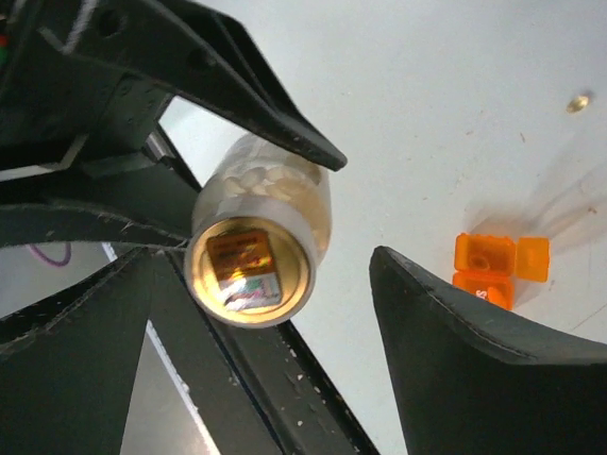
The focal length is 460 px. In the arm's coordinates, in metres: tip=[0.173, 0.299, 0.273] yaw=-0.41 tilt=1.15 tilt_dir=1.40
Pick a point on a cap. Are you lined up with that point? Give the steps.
Cap: pixel (250, 269)
Where the gripper would land if lowered straight down: (261, 254)
Gap right in the picture ≈ 0.004 m
Gap up in the picture ≈ -0.006 m
Picture right, in the arm's axes = (cos(yaw), sin(yaw)) = (cos(-0.41), sin(-0.41)) = (0.917, -0.399)
Picture up, in the arm's axes = (-sin(yaw), cos(yaw)) = (0.399, 0.917)
Move = gap right × picture right + gap up × picture up = 0.004 × (0.917, -0.399) + (-0.006) × (0.399, 0.917) = (0.001, -0.007) m
Target = tip + move = (0.173, 0.299) + (0.001, -0.007) = (0.174, 0.292) m
Distance to move = √(0.001² + (-0.007)²) = 0.007 m
Lined up (within 0.02 m)? 0.007 < 0.02, so yes
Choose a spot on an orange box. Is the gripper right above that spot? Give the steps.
Orange box: pixel (493, 267)
Where the gripper would land if lowered straight down: (261, 254)
Gap right in the picture ≈ 0.062 m
Gap up in the picture ≈ 0.007 m (measured in the arm's xy plane; from this camera angle, the point appears below the landing spot)
Picture right, in the arm's axes = (cos(yaw), sin(yaw)) = (cos(-0.41), sin(-0.41)) = (0.917, -0.399)
Picture up, in the arm's axes = (-sin(yaw), cos(yaw)) = (0.399, 0.917)
Move = gap right × picture right + gap up × picture up = 0.062 × (0.917, -0.399) + 0.007 × (0.399, 0.917) = (0.060, -0.018) m
Target = tip + move = (0.173, 0.299) + (0.060, -0.018) = (0.233, 0.281) m
Distance to move = √(0.060² + (-0.018)²) = 0.063 m
Lined up (within 0.02 m)? 0.063 ≥ 0.02, so no
